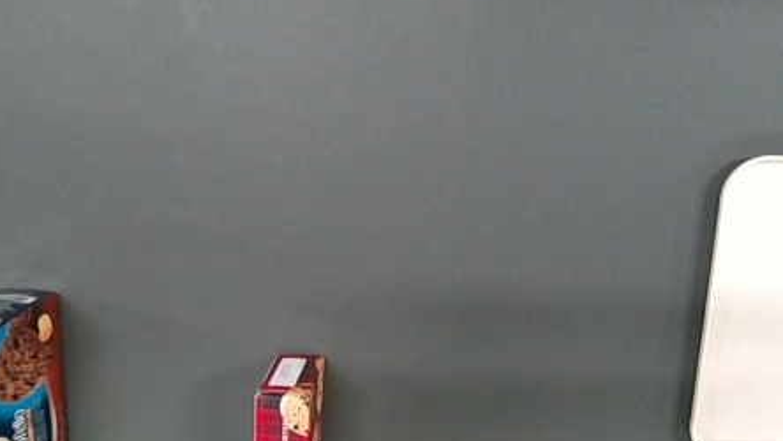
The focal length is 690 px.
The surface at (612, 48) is 0.0 centimetres above the tabletop.
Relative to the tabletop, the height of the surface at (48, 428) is 3.1 centimetres.
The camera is 55.1 centimetres above the tabletop.
